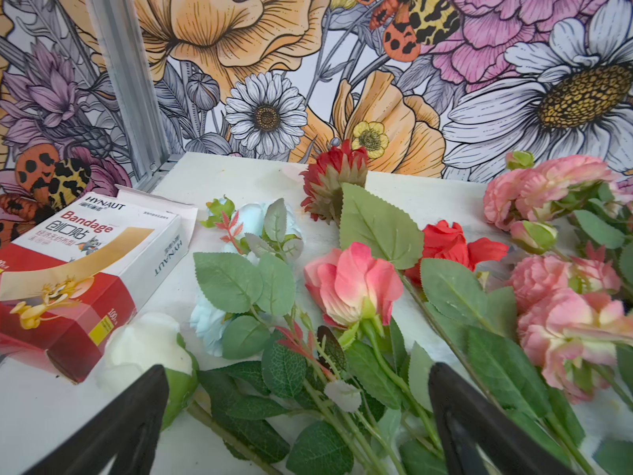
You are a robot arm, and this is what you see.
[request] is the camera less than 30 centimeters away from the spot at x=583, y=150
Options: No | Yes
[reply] No
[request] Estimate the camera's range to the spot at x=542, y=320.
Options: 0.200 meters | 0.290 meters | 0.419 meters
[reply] 0.200 meters
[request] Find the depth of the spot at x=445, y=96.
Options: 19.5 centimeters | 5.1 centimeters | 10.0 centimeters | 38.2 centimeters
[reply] 38.2 centimeters
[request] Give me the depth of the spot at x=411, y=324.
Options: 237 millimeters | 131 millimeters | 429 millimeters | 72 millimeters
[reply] 237 millimeters
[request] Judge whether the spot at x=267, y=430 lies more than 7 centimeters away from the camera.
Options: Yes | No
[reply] Yes
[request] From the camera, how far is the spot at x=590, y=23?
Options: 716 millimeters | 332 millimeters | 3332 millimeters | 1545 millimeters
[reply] 332 millimeters
